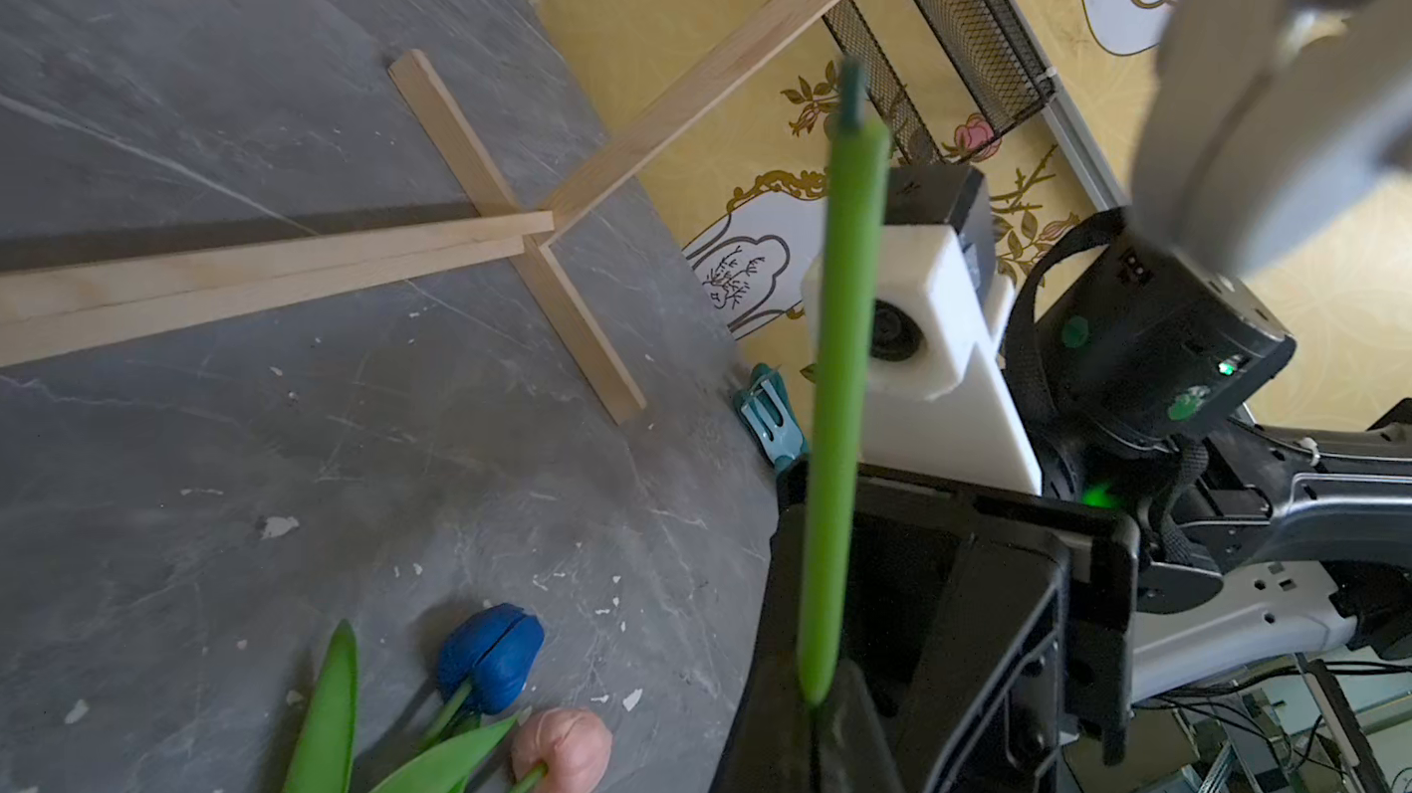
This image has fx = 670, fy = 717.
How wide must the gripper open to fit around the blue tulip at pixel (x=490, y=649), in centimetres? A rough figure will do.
Approximately 4 cm.

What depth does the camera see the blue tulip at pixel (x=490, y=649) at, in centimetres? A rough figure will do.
Approximately 27 cm.

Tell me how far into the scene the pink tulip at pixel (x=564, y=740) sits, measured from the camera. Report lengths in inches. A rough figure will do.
Approximately 11 in.

